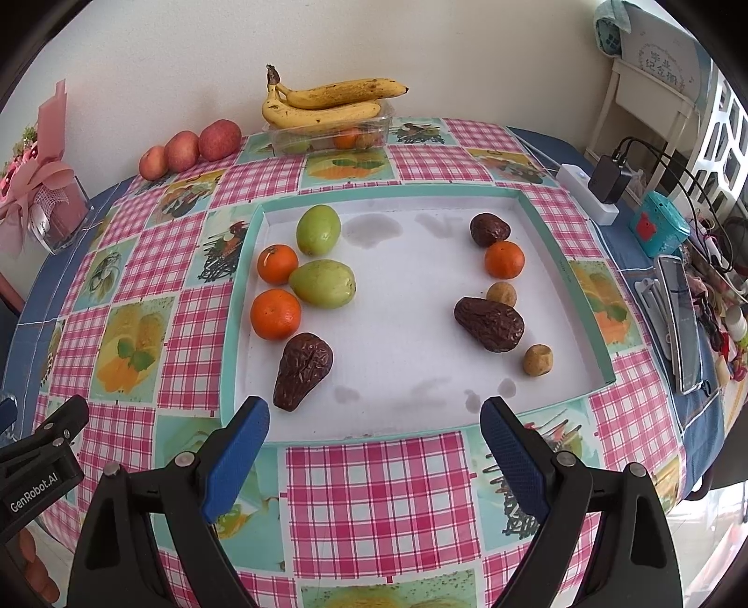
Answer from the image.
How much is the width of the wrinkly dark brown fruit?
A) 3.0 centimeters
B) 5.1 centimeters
A)
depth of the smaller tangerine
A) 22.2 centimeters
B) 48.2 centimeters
A)
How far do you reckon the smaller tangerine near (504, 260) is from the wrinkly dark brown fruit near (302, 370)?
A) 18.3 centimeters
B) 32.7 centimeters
A)
